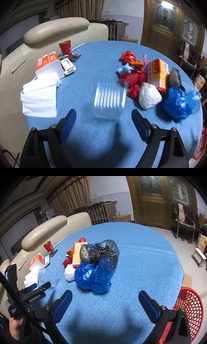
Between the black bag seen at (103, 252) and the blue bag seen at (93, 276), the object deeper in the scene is the black bag.
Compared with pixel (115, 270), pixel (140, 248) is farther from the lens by 4.7 centimetres.
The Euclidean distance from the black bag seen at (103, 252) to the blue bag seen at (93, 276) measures 8.1 centimetres.
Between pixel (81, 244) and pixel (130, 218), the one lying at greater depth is pixel (130, 218).
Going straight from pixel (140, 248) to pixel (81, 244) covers 22.4 centimetres.
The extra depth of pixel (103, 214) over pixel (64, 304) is 166.7 centimetres.
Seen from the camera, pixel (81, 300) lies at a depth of 19.3 centimetres.
